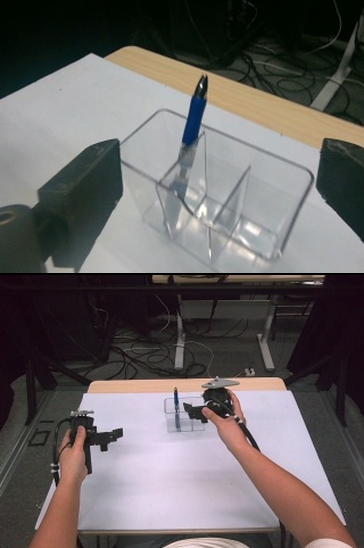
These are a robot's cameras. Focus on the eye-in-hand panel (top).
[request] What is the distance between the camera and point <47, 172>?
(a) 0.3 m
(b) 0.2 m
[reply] (a) 0.3 m
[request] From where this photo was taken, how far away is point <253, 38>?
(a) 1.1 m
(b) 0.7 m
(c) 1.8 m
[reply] (c) 1.8 m
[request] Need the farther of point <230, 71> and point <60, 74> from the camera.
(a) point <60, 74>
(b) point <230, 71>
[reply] (b) point <230, 71>
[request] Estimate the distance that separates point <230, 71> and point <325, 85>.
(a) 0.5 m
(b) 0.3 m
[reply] (a) 0.5 m
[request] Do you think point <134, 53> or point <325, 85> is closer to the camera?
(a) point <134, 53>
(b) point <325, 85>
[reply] (a) point <134, 53>
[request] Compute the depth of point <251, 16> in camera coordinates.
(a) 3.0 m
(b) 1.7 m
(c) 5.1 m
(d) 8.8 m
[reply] (b) 1.7 m
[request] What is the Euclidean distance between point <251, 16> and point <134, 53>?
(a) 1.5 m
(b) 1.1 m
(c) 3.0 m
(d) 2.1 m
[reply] (a) 1.5 m
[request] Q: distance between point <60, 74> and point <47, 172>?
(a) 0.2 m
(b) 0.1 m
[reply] (a) 0.2 m
